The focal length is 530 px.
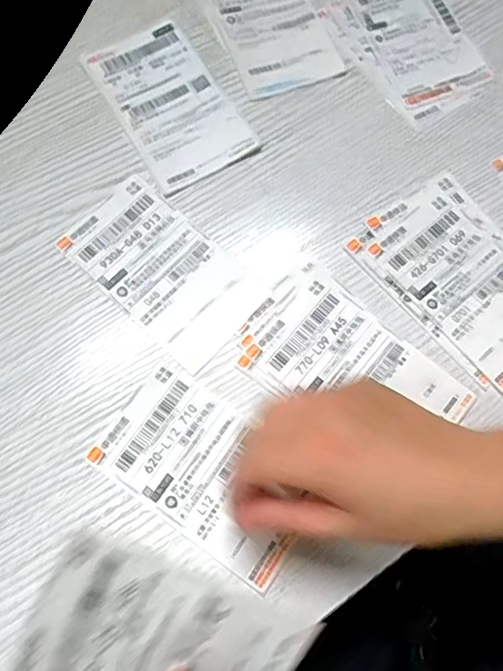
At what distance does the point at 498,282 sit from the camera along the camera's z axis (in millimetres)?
358

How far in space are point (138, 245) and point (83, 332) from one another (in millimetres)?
68

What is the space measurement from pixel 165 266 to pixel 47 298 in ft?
0.256

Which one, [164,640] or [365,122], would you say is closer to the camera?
[164,640]

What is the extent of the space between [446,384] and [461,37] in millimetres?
273

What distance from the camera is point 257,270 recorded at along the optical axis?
0.356 meters

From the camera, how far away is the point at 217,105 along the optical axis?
1.266 ft

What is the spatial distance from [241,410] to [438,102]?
10.62 inches

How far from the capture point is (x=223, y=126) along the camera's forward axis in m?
0.381

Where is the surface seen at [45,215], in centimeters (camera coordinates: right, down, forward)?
(-13.9, -8.1, 36.1)

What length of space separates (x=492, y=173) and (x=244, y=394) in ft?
0.780

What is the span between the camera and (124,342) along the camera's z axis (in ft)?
1.107

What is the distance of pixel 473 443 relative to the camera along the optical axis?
247mm

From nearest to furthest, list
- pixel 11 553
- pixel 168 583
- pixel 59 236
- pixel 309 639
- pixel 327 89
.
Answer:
pixel 168 583, pixel 309 639, pixel 11 553, pixel 59 236, pixel 327 89

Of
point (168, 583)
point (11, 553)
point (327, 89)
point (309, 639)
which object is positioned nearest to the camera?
point (168, 583)

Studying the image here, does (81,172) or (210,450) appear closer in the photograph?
(210,450)

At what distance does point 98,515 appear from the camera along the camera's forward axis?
30.8 centimetres

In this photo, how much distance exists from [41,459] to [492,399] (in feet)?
0.913

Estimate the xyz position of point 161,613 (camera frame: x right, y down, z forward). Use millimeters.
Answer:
(-40, 123, 236)

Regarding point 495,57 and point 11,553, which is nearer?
point 11,553

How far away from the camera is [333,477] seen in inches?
8.98

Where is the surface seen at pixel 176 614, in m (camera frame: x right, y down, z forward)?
(-0.034, 0.124, 0.239)

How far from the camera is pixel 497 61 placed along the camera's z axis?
0.406 m
